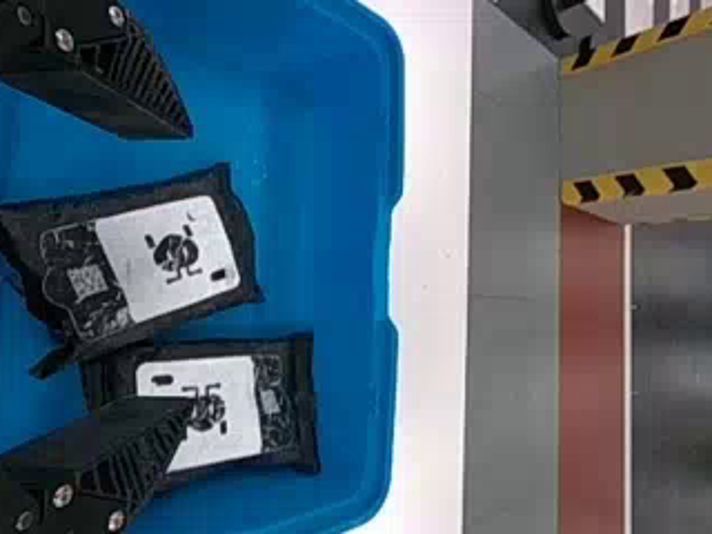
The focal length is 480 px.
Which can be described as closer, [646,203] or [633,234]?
[646,203]

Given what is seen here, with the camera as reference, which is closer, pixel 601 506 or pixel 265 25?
pixel 265 25

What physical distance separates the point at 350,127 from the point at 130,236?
0.542ft

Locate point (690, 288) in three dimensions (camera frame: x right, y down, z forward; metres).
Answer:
(2.676, 0.170, 3.779)

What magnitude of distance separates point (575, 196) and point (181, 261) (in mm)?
2314

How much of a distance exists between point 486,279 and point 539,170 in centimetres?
66.8

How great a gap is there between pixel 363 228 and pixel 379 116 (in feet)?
0.248

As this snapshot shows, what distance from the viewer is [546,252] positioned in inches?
85.18

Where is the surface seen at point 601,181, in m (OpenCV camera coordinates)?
(1.105, -0.385, 2.138)

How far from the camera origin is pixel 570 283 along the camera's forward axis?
237.0cm

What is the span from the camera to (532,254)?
2.080 meters

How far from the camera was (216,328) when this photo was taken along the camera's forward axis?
316 mm

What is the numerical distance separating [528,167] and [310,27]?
196.2 cm

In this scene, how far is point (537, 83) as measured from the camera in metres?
2.181

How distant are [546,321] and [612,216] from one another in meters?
0.808

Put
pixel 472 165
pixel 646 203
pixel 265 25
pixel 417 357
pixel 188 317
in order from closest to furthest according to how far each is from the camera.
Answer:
pixel 188 317 → pixel 265 25 → pixel 417 357 → pixel 472 165 → pixel 646 203

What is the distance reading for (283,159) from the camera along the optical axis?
361 millimetres

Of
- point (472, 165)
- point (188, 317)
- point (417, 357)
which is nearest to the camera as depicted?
point (188, 317)

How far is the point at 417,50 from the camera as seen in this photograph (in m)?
0.456

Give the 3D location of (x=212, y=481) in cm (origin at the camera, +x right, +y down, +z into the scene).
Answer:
(-8.5, 12.7, 28.7)

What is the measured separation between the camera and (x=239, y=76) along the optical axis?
13.48 inches

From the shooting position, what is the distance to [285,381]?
0.999 ft

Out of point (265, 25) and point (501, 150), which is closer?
point (265, 25)
